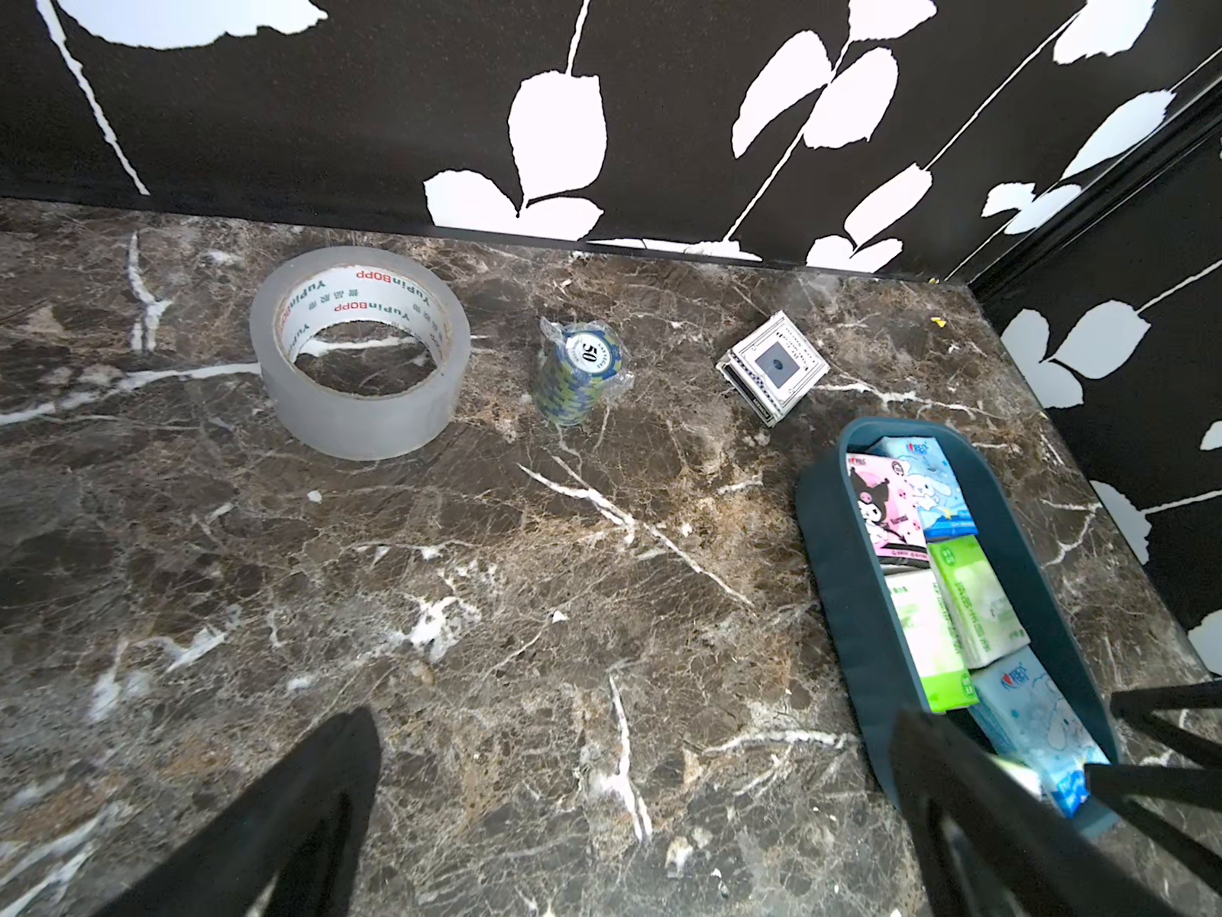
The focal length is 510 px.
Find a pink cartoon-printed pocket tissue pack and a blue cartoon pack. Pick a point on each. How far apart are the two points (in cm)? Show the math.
Pink cartoon-printed pocket tissue pack: at (878, 475), depth: about 34.7 cm
Blue cartoon pack: at (934, 491), depth: about 36.5 cm
Offset across the image: about 5.0 cm
Depth offset = 36.5 - 34.7 = 1.8 cm
Total distance = sqrt(offset across the image^2 + depth offset^2) = sqrt(5.0^2 + 1.8^2) = 5.3 cm
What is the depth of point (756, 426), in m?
0.409
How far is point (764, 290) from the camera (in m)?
0.495
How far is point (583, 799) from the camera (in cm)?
24.7
